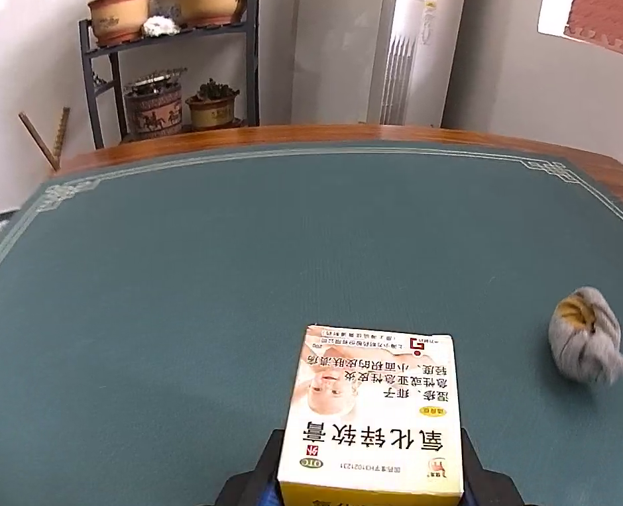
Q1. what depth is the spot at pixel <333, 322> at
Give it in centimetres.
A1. 23.6 cm

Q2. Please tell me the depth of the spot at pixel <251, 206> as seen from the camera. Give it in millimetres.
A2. 364 mm

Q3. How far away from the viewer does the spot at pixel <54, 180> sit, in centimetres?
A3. 48.2 cm

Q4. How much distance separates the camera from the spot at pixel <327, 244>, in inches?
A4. 12.2 in

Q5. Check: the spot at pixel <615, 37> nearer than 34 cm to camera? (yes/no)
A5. no

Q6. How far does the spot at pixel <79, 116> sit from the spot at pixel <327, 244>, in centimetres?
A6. 173.0 cm

